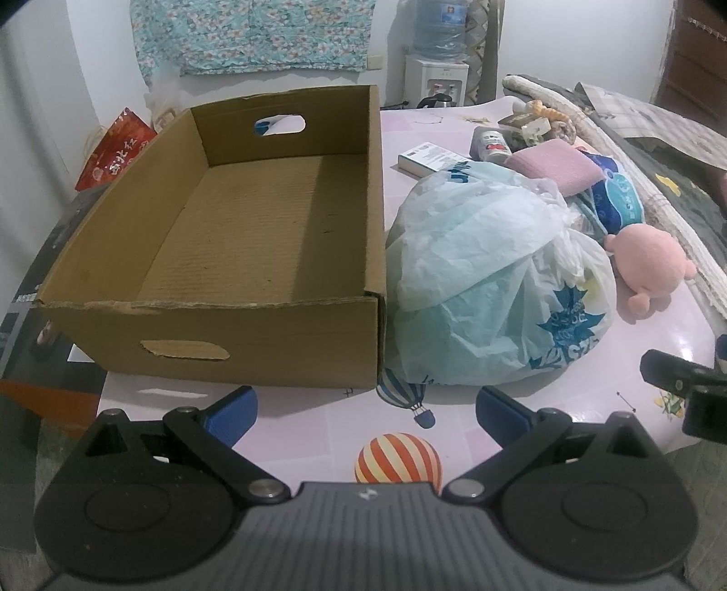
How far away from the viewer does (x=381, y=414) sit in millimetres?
251

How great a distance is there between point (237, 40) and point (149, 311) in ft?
5.71

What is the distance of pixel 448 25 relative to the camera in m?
1.16

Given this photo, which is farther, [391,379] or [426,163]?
[426,163]

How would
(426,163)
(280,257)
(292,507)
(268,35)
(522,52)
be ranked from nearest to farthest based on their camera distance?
(292,507) < (280,257) < (426,163) < (268,35) < (522,52)

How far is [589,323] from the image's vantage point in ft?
0.75

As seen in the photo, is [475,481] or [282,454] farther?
[282,454]

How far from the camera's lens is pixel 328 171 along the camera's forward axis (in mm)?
440

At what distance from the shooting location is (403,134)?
1.741ft

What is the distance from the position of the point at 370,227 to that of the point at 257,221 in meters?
0.23

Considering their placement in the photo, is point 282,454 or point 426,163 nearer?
point 282,454

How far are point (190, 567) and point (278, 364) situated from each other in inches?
7.74

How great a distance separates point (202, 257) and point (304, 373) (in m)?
0.21

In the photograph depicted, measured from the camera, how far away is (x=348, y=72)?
150.3cm

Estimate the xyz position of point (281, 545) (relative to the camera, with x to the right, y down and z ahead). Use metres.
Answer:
(-0.014, 0.038, 0.044)

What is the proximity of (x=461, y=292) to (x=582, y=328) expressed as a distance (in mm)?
108

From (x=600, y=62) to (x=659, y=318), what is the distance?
7.867 ft

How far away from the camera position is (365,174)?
43.2 centimetres

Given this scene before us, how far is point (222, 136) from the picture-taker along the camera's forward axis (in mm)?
436

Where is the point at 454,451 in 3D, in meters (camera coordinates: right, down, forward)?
(0.063, 0.104, 0.231)

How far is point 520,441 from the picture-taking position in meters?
0.08

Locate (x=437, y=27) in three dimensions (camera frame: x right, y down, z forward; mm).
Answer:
(326, -1349, 1173)

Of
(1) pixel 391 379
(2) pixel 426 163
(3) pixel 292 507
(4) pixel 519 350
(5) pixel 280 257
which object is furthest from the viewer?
(2) pixel 426 163
